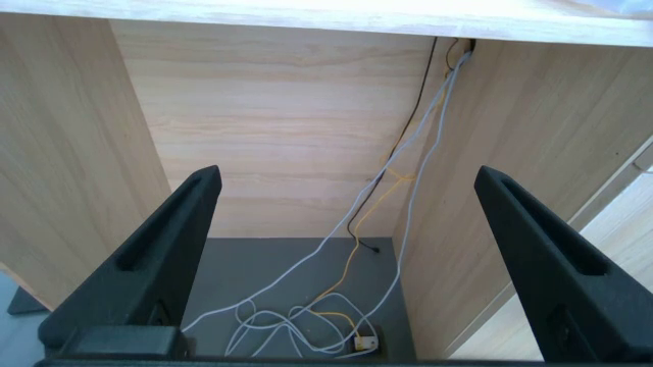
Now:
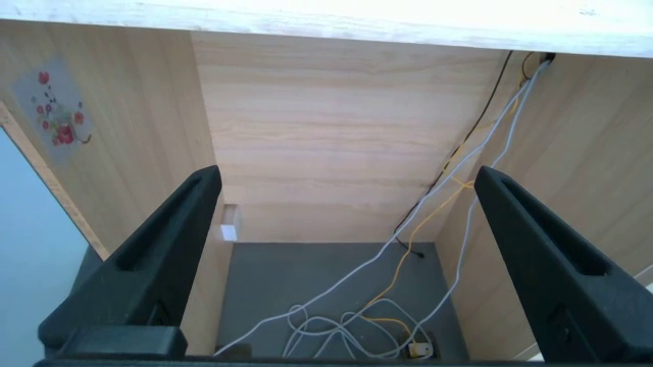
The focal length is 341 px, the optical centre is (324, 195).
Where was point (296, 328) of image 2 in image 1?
[242, 322]
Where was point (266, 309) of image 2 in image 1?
[216, 301]
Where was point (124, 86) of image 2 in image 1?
[1, 71]
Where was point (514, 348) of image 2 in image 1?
[447, 340]
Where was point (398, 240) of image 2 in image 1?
[351, 234]
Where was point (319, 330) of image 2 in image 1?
[266, 324]
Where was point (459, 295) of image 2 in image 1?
[407, 289]
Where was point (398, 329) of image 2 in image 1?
[344, 323]
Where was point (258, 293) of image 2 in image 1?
[209, 285]
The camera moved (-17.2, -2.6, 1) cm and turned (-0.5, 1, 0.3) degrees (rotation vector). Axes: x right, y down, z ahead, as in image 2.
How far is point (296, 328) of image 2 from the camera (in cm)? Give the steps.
Match in image 1: (242, 322)
Lens distortion: small
With the camera's turn undone = (242, 322) rotated by (0.5, -1, -0.3) degrees = (237, 320)
Shift in x = 237 - 296 = -59 px
Pixels from centre = 237 - 324 = -87 px
Depth = (focal length * move right - pixels from centre * move ahead) / shift = (341 * (-17.2) - (-87) * 1) / (-59) = (-5865.2 - (-87)) / (-59) = -5778.2 / (-59) = 97.9 cm
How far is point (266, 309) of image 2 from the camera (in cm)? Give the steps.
Match in image 1: (216, 301)
Lens distortion: small
With the camera's turn undone = (216, 301) rotated by (0.5, -1, -0.3) degrees = (210, 299)
Shift in x = 210 - 266 = -56 px
Pixels from centre = 210 - 324 = -114 px
Depth = (focal length * move right - pixels from centre * move ahead) / shift = (341 * (-17.2) - (-114) * 1) / (-56) = (-5865.2 - (-114)) / (-56) = -5751.2 / (-56) = 102.7 cm
